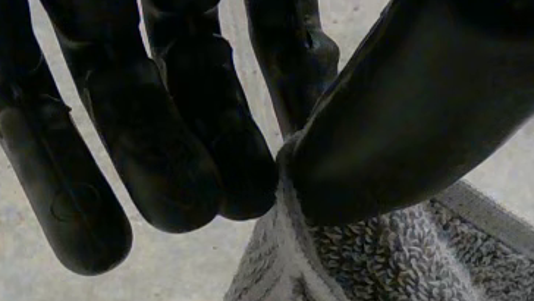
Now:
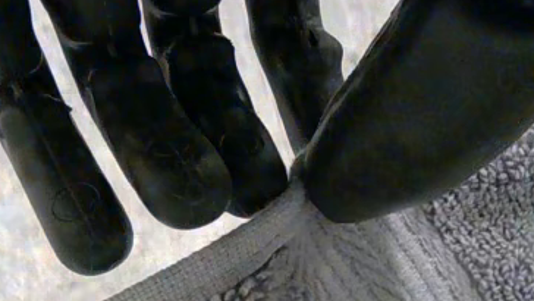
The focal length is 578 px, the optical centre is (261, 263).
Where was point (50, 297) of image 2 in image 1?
out of view
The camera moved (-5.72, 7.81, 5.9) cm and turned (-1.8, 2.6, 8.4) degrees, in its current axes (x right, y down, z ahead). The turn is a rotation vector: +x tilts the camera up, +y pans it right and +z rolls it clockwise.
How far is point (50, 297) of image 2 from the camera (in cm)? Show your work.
In image 1: out of view, so can't triangulate
Depth by eye ≈ 56.2 cm
